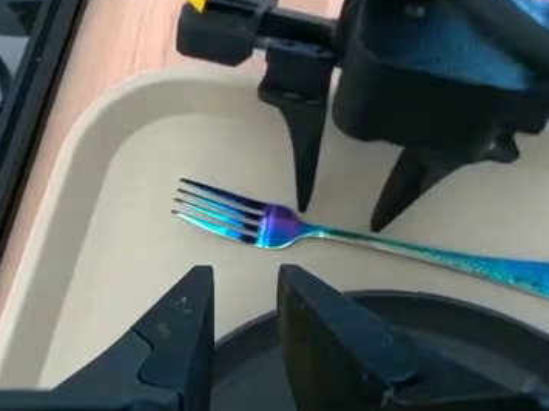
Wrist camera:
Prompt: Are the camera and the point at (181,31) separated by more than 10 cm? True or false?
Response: true

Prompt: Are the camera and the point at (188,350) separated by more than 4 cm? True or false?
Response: true

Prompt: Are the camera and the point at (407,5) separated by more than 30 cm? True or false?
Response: false

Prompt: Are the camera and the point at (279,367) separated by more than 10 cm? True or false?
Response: true

